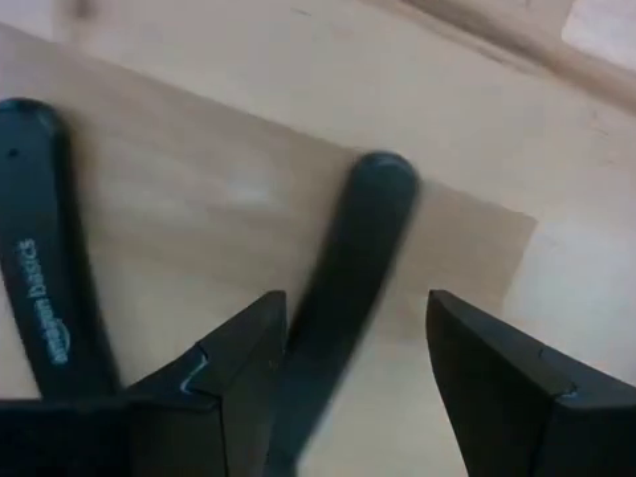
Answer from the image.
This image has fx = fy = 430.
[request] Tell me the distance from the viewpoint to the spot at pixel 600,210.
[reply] I'd estimate 11.6 centimeters.
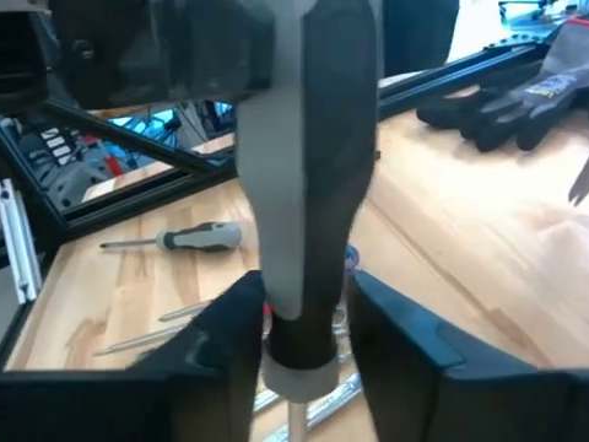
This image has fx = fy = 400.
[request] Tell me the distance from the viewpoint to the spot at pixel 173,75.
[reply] I'd estimate 6.6 centimeters.
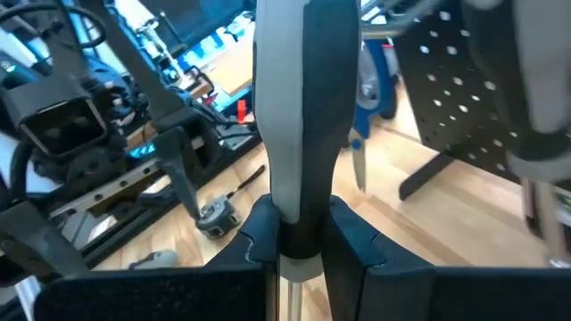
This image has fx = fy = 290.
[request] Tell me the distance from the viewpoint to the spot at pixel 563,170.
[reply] I'd estimate 14.3 centimeters.
